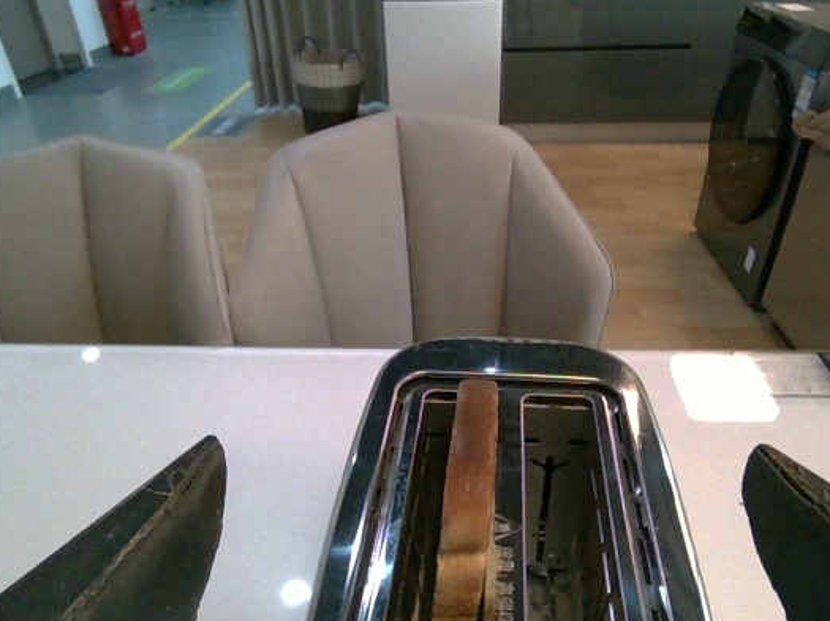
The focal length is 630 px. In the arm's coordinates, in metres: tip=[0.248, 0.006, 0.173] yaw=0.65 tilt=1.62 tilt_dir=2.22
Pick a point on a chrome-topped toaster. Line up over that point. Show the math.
Chrome-topped toaster: at (644, 568)
Going straight down, the gripper lands: below the picture
Offset right in the picture ≈ 0.074 m
Offset up in the picture ≈ 0.104 m
Picture right, in the arm's axes = (cos(yaw), sin(yaw)) = (cos(0.65), sin(0.65)) = (0.796, 0.605)
Picture up, in the arm's axes = (-sin(yaw), cos(yaw)) = (-0.605, 0.796)
Move = offset right × picture right + offset up × picture up = 0.074 × (0.796, 0.605) + 0.104 × (-0.605, 0.796) = (-0.004, 0.128) m
New position = tip + move = (0.248, 0.006) + (-0.004, 0.128) = (0.244, 0.134) m
Distance to move = √((-0.004)² + 0.128²) = 0.128 m
Lined up before the move (within 0.02 m)? 0.128 ≥ 0.02, so no
